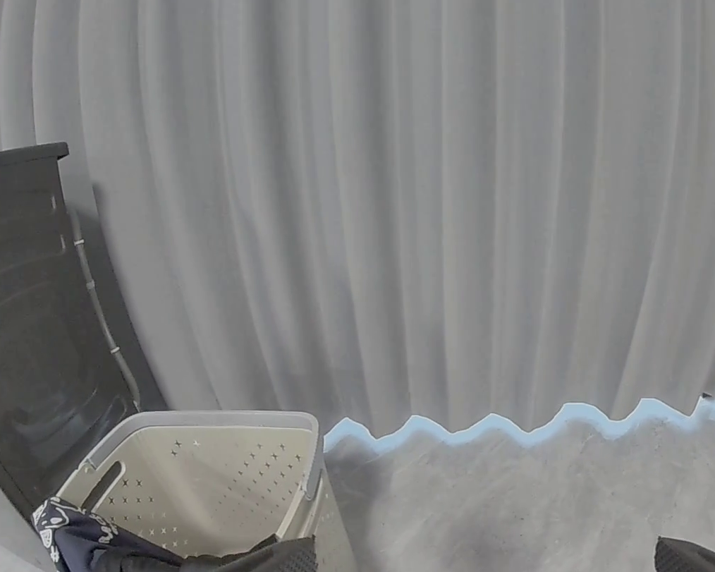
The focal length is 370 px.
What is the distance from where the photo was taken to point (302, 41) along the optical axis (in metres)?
0.724

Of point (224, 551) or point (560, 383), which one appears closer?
point (224, 551)

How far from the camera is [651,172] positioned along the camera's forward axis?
1.915 ft

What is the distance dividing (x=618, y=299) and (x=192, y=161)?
100.8 cm

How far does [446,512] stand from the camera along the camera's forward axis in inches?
25.99

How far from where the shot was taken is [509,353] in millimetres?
799

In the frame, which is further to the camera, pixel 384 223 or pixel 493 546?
pixel 384 223

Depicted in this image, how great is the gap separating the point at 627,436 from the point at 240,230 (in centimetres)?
110.6

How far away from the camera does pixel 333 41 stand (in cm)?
65.1

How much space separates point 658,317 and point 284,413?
809 millimetres

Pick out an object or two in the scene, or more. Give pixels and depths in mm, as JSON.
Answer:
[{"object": "cream laundry basket", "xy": [206, 473], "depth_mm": 597}]

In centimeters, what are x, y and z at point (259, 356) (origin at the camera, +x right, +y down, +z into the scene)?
(-26.9, 18.1, 100.6)

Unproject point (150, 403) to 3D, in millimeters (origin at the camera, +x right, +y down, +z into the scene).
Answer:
(-578, 287, 957)

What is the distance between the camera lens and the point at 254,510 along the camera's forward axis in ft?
1.991

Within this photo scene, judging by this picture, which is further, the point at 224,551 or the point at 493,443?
the point at 493,443

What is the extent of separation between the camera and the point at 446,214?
713 mm

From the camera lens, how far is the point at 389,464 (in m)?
0.840

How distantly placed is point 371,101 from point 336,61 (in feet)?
0.324
